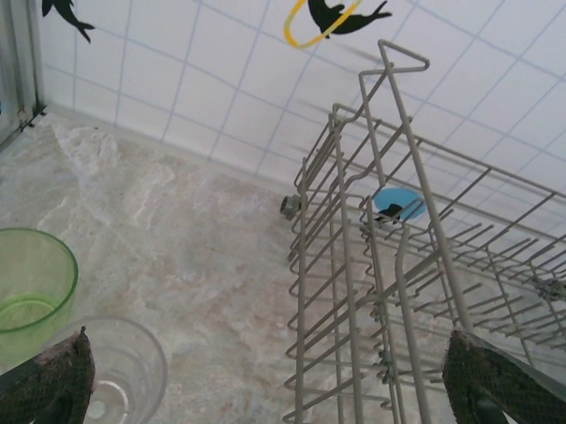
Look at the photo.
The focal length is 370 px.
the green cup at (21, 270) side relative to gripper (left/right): left
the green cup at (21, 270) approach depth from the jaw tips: 19 cm
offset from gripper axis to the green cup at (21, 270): 21 cm to the left; 10 cm down
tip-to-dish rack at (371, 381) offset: 11 cm to the right; 26 cm down; 21 cm forward
